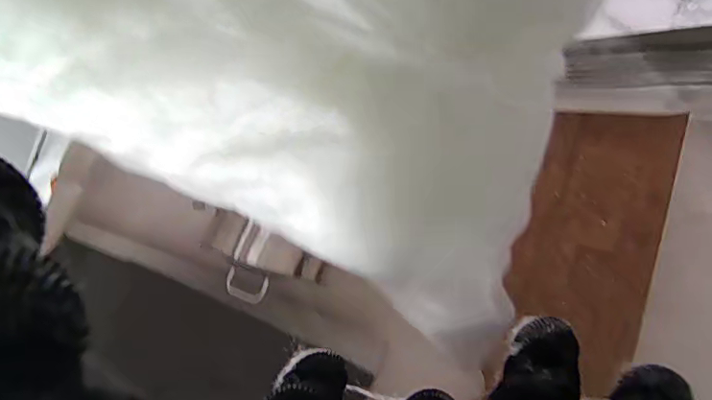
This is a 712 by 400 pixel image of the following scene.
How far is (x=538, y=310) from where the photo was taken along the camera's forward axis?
1.448 feet

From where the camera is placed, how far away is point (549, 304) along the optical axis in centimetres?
43.9

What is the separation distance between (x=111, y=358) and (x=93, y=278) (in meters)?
0.167

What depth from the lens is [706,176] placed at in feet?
1.318

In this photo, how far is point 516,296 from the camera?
457mm

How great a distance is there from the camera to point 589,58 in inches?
19.19

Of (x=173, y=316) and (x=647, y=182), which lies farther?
(x=173, y=316)

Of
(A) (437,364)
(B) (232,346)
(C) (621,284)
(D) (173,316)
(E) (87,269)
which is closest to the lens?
(C) (621,284)

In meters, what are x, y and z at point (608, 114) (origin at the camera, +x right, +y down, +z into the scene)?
(0.224, -0.076, 0.463)

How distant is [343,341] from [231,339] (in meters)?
0.174

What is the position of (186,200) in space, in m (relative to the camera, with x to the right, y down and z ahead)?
(-0.270, 0.000, 0.834)

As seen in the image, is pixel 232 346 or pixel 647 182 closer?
pixel 647 182

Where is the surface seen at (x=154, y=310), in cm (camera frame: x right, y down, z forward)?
(-29.7, 16.2, 77.2)

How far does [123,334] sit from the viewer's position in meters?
0.793

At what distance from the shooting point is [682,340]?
1.233ft

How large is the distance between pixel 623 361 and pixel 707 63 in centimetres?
25.0

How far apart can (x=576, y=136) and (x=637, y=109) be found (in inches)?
2.11

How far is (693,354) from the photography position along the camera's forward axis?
1.213ft

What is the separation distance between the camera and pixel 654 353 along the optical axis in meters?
0.384

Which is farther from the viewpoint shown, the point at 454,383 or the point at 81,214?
the point at 81,214

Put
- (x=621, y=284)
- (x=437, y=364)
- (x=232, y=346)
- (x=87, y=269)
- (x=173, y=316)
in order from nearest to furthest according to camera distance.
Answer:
(x=621, y=284)
(x=437, y=364)
(x=232, y=346)
(x=173, y=316)
(x=87, y=269)

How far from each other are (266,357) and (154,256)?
324mm

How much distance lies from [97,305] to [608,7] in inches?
32.96
